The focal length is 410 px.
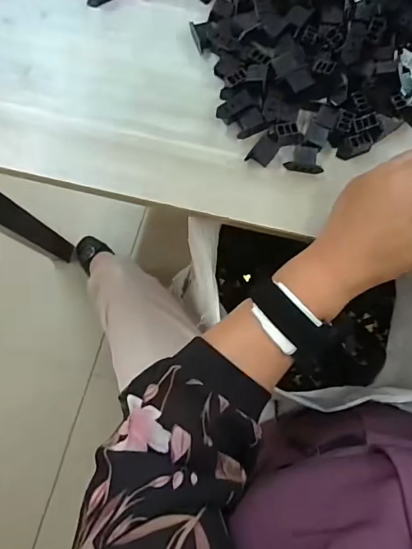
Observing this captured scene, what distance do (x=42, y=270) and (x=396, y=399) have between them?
2.457 feet

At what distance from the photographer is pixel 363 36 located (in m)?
0.32

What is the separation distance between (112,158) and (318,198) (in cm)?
17.9

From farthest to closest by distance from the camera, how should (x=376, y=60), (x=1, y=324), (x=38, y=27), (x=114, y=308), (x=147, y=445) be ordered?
(x=1, y=324) > (x=114, y=308) > (x=38, y=27) > (x=376, y=60) > (x=147, y=445)

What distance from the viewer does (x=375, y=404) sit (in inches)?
16.84

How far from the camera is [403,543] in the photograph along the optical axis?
20.1 centimetres

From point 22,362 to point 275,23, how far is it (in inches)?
32.66

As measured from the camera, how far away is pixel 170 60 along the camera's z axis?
1.204ft

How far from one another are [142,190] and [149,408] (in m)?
0.17

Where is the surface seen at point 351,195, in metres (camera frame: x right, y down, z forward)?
(0.105, -0.058, 0.291)

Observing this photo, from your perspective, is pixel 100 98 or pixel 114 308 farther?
pixel 114 308

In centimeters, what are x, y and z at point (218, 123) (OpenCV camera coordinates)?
(1.1, -13.3, 35.2)

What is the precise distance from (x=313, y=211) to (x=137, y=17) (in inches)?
9.64

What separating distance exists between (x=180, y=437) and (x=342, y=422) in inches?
6.96

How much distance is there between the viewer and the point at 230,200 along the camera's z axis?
0.34 meters

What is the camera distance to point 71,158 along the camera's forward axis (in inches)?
13.84

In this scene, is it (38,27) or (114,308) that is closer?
(38,27)

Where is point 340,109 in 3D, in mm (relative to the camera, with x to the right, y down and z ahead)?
(113, -140, 337)

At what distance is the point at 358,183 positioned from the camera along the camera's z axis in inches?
11.45

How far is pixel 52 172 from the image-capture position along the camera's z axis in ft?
1.14

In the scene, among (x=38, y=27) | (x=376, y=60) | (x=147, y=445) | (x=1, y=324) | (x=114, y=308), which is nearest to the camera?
(x=147, y=445)

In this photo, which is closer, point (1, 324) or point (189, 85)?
point (189, 85)

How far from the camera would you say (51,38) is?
364 millimetres
